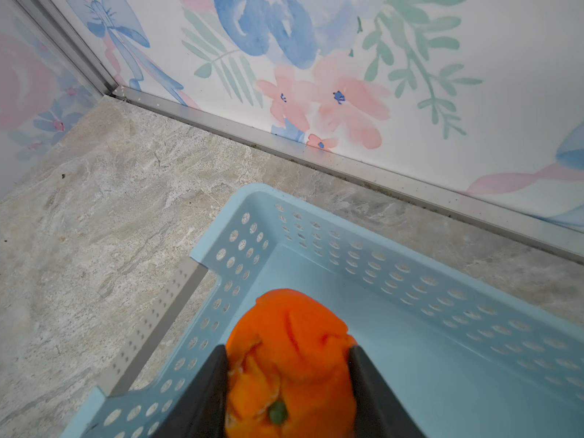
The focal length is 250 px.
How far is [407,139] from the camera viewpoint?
22.0 cm

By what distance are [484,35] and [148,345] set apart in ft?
0.810

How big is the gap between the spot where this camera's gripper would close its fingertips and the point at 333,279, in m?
0.099

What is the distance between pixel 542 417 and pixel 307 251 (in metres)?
0.163

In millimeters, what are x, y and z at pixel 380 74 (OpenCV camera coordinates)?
(69, -104, 187)

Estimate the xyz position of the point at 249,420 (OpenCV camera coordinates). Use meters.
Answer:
(-0.012, 0.054, 0.071)

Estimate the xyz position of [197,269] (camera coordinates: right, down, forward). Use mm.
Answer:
(-55, 28, 145)

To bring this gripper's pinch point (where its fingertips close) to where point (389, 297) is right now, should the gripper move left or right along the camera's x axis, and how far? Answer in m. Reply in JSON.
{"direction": "right", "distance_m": 0.064}

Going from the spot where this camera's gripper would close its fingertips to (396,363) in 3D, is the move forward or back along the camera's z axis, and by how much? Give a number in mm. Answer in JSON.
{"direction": "forward", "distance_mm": 63}

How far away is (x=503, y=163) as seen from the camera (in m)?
0.192

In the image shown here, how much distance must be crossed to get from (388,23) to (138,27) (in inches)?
11.33

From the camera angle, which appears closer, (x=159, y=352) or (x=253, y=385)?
(x=253, y=385)

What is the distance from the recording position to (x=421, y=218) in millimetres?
209

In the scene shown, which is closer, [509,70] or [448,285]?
[448,285]

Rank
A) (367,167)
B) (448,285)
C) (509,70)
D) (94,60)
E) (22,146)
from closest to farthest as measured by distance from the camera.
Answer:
1. (448,285)
2. (509,70)
3. (367,167)
4. (22,146)
5. (94,60)

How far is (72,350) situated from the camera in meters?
0.208

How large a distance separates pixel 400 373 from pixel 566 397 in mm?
89

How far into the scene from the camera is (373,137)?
23.8 cm

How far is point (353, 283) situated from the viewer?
0.186m

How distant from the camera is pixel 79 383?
0.195m

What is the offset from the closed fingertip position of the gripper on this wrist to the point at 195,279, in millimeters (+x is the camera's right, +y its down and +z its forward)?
(-61, -18, 51)

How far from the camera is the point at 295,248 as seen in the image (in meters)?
0.198

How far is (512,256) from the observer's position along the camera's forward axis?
0.182 meters

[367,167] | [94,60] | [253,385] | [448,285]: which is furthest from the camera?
[94,60]

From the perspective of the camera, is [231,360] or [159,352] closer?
[231,360]

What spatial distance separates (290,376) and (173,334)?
15.8cm

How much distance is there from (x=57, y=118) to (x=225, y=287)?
385 millimetres
